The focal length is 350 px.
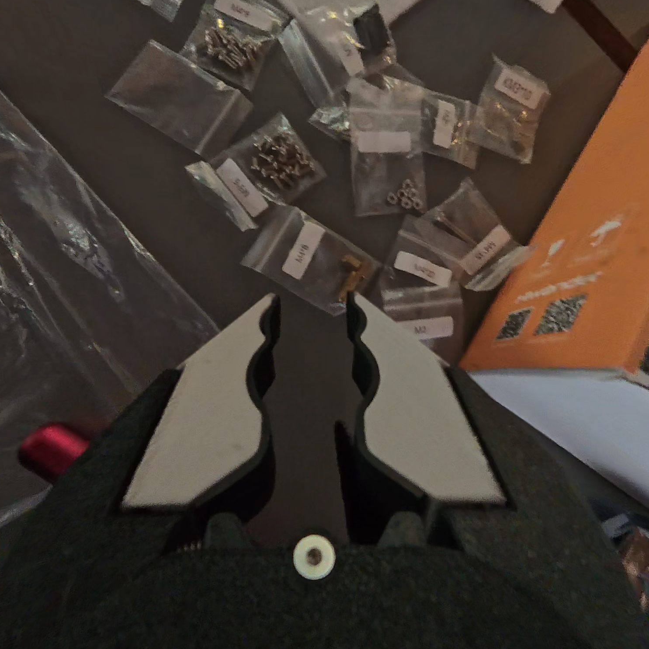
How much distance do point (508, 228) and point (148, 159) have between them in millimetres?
193

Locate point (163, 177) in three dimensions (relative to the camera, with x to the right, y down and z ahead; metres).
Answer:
(-0.079, -0.072, 0.172)

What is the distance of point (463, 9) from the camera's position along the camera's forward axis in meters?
0.215

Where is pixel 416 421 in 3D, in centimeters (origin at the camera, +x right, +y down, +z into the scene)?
(2.0, 2.2, 7.8)

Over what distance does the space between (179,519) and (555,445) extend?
197 mm

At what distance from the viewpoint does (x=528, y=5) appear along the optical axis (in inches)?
8.81

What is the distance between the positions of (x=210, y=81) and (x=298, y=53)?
0.160ft

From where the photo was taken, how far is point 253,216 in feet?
0.581

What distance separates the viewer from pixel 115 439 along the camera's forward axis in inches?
2.87

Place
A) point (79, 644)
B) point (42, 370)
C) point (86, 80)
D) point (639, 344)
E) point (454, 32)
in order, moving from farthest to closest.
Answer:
point (454, 32)
point (86, 80)
point (42, 370)
point (639, 344)
point (79, 644)

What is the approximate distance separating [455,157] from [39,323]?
224mm

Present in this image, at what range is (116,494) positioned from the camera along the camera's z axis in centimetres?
6.2

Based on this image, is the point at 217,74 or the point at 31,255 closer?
the point at 31,255

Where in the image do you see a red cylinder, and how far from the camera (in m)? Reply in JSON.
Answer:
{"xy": [50, 452], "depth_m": 0.133}

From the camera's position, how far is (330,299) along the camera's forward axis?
6.93 inches

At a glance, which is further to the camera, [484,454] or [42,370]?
[42,370]

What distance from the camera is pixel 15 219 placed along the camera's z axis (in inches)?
6.22

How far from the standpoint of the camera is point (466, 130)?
20.3 cm
